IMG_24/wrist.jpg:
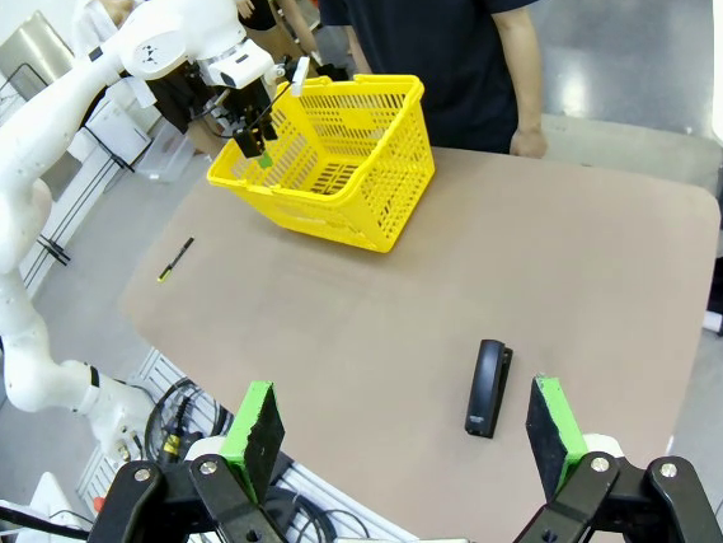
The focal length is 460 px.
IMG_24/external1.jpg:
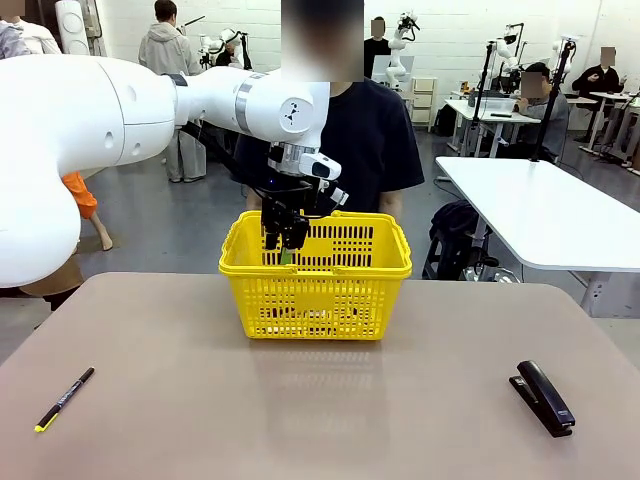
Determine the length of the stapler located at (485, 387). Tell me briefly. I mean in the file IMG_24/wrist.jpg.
It comes to about 5in.
